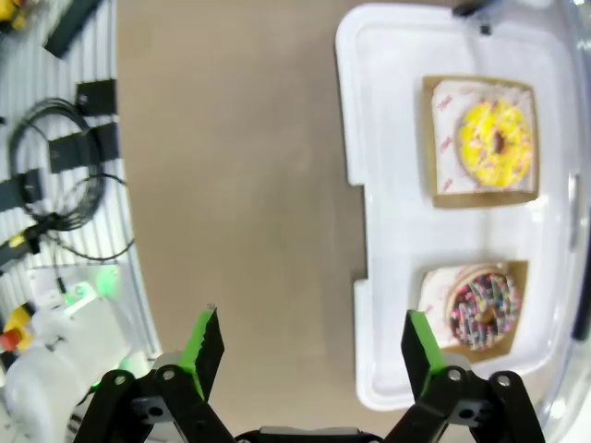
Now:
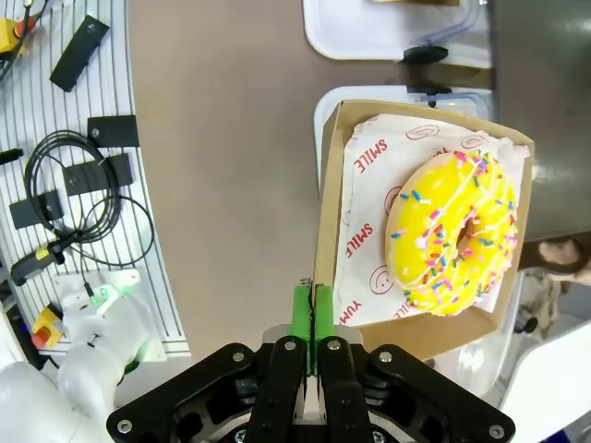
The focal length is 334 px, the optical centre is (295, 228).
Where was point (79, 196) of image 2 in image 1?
[61, 174]
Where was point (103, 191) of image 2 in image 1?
[86, 168]
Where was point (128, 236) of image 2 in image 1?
[111, 224]
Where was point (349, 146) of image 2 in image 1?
moved
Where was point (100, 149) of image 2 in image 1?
[86, 119]
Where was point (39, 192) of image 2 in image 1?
[20, 170]
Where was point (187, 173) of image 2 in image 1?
[170, 121]
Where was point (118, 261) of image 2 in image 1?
[99, 255]
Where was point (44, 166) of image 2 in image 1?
[29, 140]
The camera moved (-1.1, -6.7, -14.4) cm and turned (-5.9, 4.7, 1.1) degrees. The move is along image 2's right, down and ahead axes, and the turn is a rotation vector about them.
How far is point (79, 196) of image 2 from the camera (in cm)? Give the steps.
Same point in image 1: (61, 174)
Lens distortion: too large to triangulate
Estimated depth ≈ 56.7 cm
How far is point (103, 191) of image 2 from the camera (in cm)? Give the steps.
Same point in image 1: (86, 168)
Lens distortion: too large to triangulate
Estimated depth ≈ 56.7 cm
